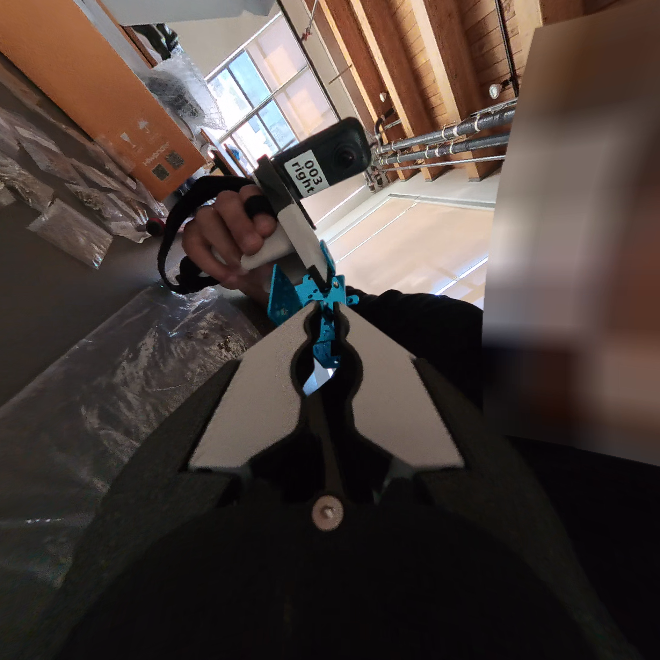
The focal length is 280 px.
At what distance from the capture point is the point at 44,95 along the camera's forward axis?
297 millimetres

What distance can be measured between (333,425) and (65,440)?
325 millimetres

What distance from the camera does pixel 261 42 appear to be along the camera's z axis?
4.828 metres

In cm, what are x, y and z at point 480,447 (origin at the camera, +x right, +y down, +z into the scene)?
(3.6, 2.8, 6.7)

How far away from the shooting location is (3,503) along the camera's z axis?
0.096 metres

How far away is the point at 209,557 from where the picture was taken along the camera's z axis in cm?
4.6

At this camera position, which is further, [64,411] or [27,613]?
[64,411]

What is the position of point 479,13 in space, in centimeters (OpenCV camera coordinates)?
(143.5, -301.4, 268.4)

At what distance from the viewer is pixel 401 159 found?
4.531 meters

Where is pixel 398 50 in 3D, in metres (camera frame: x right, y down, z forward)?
(0.936, -3.812, 3.845)

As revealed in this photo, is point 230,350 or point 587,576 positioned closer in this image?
point 587,576

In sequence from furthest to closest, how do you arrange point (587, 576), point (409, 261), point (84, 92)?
1. point (409, 261)
2. point (84, 92)
3. point (587, 576)

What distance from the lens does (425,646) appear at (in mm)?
38

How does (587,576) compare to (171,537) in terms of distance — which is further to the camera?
(587,576)

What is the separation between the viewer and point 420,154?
13.252 ft

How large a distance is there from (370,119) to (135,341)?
19.959ft

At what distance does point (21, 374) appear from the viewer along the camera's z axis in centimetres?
12.4

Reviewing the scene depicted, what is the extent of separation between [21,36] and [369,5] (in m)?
5.153

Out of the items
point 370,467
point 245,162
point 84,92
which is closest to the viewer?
point 370,467

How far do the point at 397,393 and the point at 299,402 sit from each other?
0.093ft

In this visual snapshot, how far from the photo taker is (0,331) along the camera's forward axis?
0.418 ft

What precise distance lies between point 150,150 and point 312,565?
0.450 meters

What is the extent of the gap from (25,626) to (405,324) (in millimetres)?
423
